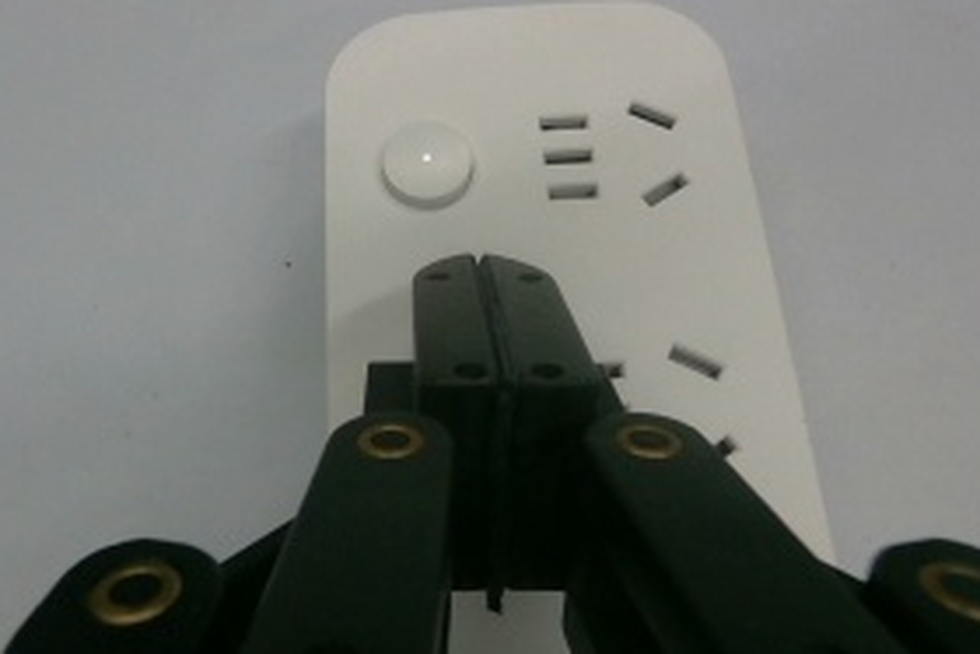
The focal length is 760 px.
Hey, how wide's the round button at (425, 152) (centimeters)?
1.4 cm.
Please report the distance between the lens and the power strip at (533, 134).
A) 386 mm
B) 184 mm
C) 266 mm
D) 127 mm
D
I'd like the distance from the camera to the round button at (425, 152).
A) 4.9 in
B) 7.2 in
A
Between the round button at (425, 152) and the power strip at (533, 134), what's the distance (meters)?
0.019 m.
